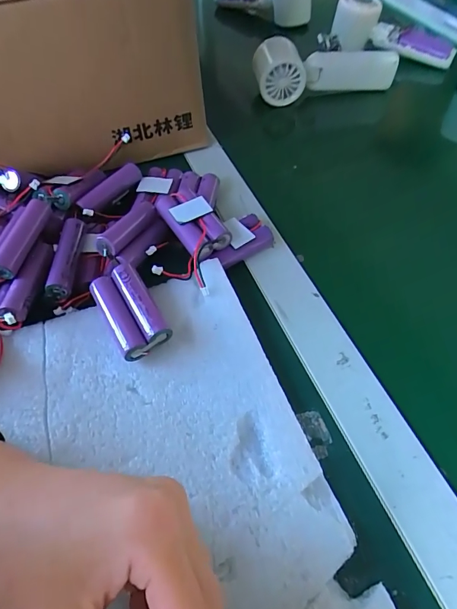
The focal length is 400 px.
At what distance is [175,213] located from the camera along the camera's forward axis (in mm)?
319

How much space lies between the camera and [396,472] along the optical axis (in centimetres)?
23.9

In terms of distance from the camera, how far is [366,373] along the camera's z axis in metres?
0.27

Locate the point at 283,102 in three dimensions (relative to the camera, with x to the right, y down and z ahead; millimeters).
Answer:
(67, -244, 485)

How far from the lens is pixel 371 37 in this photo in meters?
0.55

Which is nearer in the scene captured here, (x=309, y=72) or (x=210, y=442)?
(x=210, y=442)

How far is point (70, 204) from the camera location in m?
0.34

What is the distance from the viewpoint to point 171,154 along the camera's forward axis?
1.379 ft

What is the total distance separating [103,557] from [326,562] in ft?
0.39

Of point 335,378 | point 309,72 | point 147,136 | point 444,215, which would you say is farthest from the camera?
point 444,215

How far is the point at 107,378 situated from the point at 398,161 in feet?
1.76

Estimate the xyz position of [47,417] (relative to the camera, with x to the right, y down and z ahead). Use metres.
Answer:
(-0.114, 0.071, 0.253)

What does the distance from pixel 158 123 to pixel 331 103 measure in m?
0.25

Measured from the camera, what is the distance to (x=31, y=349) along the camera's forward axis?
281 millimetres

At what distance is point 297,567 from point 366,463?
0.07 meters

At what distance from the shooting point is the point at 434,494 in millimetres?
231

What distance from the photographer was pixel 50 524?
15.2 centimetres

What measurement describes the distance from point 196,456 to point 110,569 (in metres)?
0.10

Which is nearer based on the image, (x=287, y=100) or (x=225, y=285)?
(x=225, y=285)

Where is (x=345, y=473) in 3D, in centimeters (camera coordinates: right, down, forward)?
(7.0, 10.1, 24.0)

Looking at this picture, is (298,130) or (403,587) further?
(298,130)

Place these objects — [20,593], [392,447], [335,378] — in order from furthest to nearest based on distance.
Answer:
[335,378] → [392,447] → [20,593]

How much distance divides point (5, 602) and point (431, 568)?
200 millimetres
